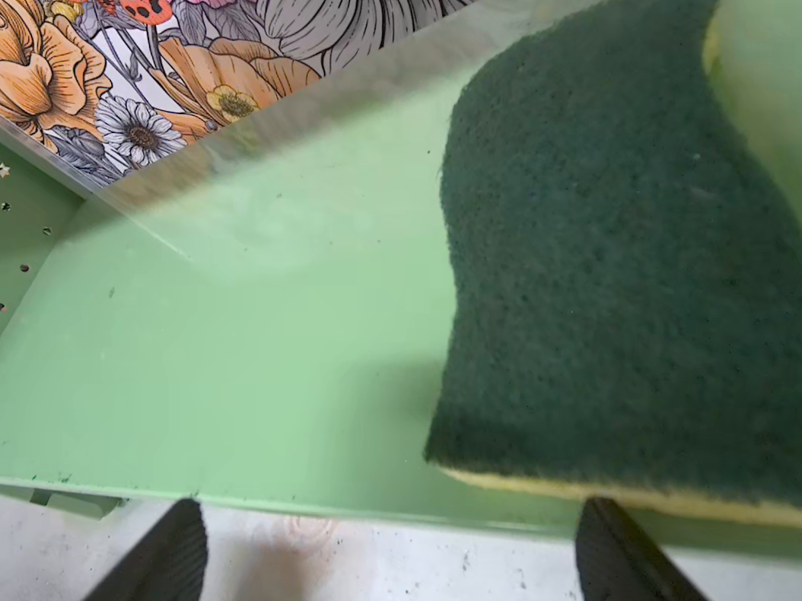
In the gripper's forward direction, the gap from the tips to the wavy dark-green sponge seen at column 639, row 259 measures 1.8 cm.
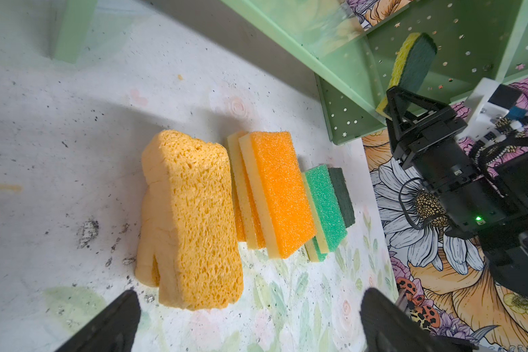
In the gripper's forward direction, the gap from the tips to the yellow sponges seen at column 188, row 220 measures 6.0 cm.
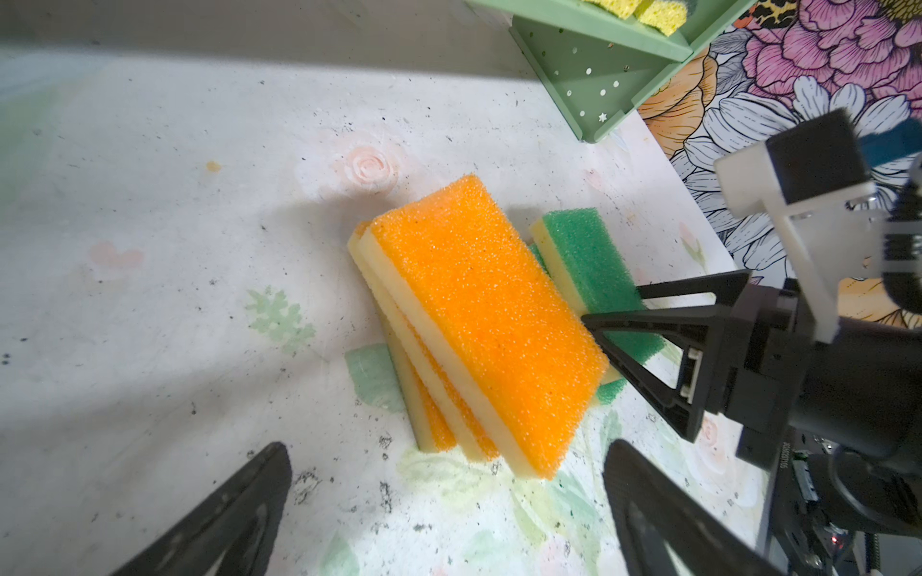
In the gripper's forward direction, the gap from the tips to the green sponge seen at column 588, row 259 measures 15.0 cm.
